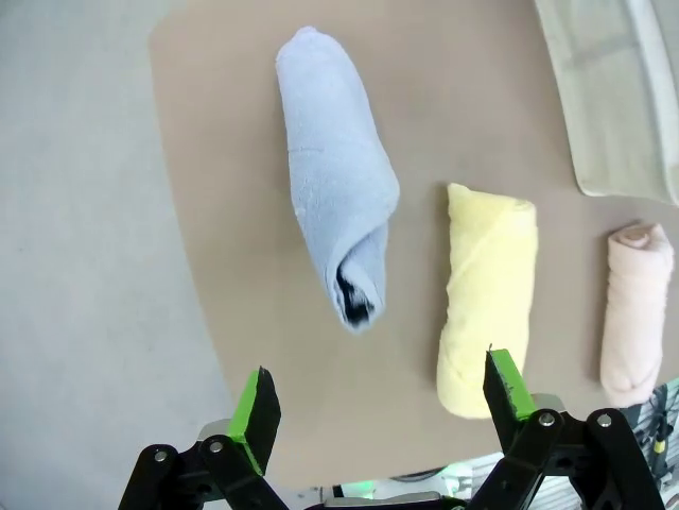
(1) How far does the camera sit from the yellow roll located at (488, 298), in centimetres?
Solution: Approximately 32.1 centimeters
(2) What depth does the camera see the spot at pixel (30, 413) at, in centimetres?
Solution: Approximately 145.8 centimeters
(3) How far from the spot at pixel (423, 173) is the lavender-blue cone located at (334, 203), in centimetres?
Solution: Approximately 17.8 centimeters
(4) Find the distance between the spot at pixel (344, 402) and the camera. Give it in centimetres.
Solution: Approximately 42.1 centimeters
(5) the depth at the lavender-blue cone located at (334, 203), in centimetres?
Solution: Approximately 21.5 centimeters
